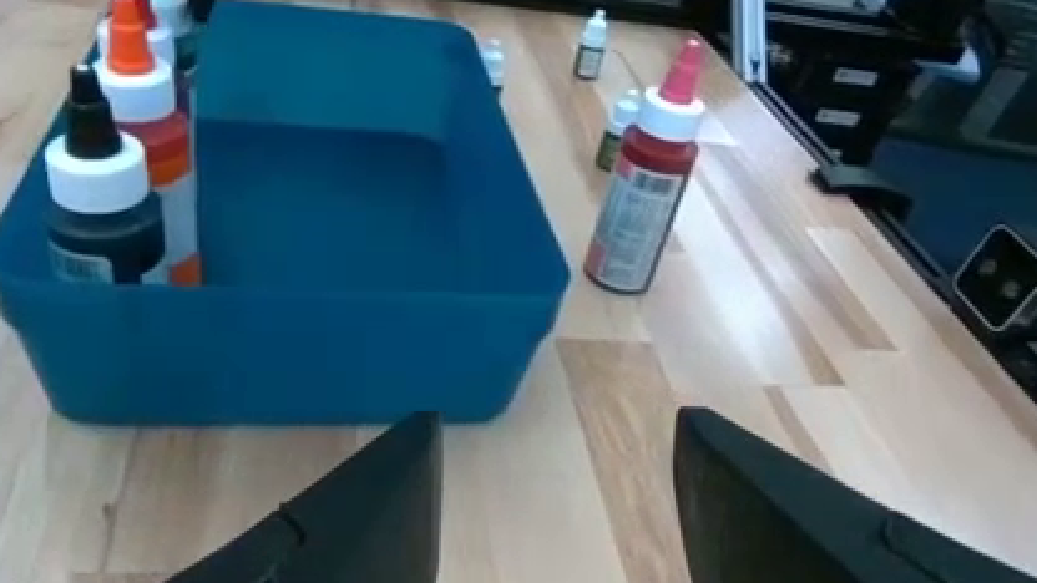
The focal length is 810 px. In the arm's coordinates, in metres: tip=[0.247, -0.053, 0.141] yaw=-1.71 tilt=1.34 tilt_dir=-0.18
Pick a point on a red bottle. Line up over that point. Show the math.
Red bottle: pixel (654, 163)
Spot straight below the gripper: below the image
Offset right in the image ≈ 0.072 m
Offset up in the image ≈ 0.252 m
Image right, in the arm's axes = (cos(yaw), sin(yaw)) = (cos(-1.71), sin(-1.71)) = (-0.139, -0.990)
Image up, in the arm's axes = (-sin(yaw), cos(yaw)) = (0.990, -0.139)
Move = offset right * image right + offset up * image up = 0.072 * (-0.139, -0.990) + 0.252 * (0.990, -0.139) = (0.239, -0.106) m
Goal = tip + move = (0.247, -0.053) + (0.239, -0.106) = (0.486, -0.159) m
Distance to move = sqrt(0.239^2 + (-0.106)^2) = 0.261 m
Already lined up (within 0.02 m)? 0.261 >= 0.02, so no
